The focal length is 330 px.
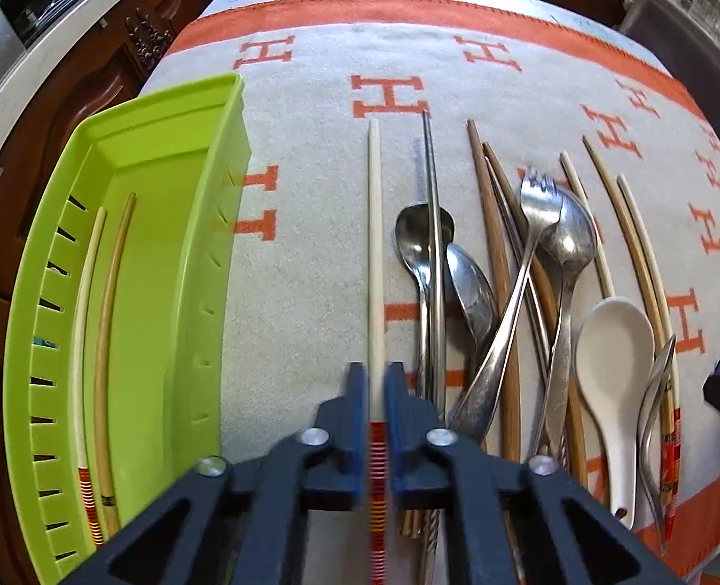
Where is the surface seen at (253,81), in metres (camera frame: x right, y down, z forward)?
(-0.075, -0.145, 0.185)

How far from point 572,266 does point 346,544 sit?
15.9cm

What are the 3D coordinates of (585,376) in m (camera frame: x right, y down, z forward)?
(0.100, 0.038, 0.118)

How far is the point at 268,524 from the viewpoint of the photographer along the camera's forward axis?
0.05 metres

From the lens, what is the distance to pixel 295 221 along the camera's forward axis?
0.493ft

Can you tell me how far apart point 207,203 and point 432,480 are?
0.11 m

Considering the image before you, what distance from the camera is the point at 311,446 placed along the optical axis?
0.247 ft

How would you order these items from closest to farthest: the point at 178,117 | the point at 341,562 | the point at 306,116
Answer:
the point at 341,562 < the point at 178,117 < the point at 306,116

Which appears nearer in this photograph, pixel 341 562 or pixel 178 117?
pixel 341 562

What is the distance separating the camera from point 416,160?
16.0cm

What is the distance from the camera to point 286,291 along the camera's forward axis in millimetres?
140

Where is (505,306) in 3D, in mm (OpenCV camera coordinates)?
(62, 6, 132)

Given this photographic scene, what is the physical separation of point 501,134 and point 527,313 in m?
0.11

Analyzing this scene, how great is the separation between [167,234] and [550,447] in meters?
0.21

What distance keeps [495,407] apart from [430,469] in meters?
0.06

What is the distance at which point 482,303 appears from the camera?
13.0cm

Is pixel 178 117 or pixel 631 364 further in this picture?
pixel 178 117

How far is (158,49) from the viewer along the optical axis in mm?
331

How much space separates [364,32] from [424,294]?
21.9 centimetres

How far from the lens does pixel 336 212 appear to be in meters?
0.15

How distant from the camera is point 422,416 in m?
0.09

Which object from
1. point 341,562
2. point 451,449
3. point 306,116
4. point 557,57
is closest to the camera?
point 451,449

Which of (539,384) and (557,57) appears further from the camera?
(557,57)
